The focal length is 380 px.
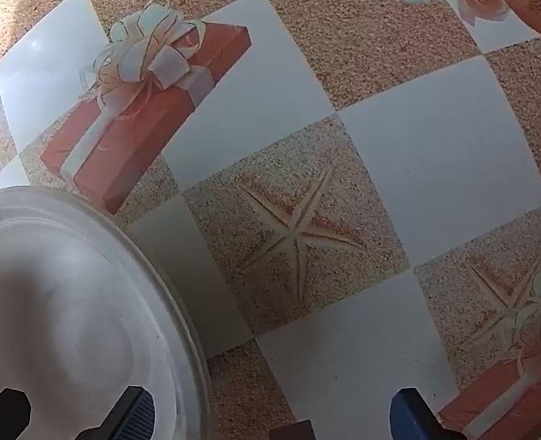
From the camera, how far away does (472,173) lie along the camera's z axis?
0.435 feet

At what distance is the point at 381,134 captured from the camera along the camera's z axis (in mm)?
138

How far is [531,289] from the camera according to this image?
12.9cm

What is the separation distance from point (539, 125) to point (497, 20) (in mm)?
49

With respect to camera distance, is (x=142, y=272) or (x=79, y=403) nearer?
(x=142, y=272)

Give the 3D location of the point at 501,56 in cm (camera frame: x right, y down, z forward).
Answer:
(9.5, -7.3, 12.8)

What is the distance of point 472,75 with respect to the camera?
0.131 meters

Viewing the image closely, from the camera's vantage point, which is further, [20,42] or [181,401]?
[20,42]

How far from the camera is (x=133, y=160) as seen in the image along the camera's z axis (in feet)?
0.511

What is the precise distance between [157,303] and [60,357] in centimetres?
10.4

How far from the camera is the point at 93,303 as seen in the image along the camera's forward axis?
0.155m

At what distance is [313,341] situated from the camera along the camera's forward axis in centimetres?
14.6

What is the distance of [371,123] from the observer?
0.456ft

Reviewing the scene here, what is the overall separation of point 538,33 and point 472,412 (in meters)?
0.173

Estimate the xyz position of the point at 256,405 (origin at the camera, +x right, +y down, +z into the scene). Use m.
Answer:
(-0.006, 0.080, 0.151)

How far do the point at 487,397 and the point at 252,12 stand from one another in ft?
0.632

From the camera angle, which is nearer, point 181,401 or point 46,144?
point 181,401

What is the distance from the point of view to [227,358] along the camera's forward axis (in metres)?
0.153

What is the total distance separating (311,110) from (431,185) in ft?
0.176

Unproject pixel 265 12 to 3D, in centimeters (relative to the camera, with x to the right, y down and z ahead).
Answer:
(-0.2, -8.8, 14.3)

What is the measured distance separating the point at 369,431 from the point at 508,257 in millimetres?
95
